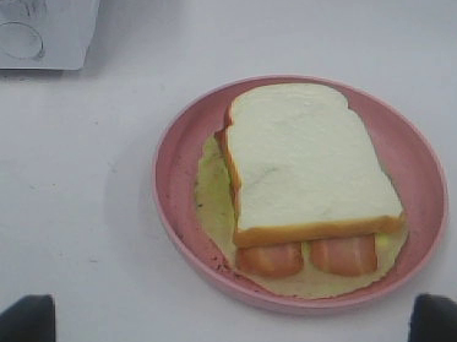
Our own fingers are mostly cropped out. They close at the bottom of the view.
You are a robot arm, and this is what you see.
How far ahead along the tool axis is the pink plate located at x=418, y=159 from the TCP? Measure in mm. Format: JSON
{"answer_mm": 325}
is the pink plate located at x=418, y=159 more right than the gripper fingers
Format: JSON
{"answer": true}
